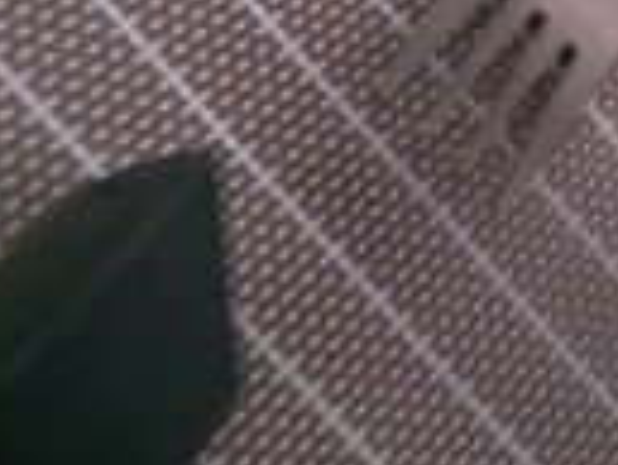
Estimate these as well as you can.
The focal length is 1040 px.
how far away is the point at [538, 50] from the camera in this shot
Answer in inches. 5.1in
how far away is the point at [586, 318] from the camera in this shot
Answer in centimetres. 12.7cm
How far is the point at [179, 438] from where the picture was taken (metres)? 0.087m
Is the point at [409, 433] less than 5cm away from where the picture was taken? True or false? false
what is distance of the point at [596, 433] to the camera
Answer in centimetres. 12.6cm
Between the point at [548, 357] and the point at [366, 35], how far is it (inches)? 1.8in
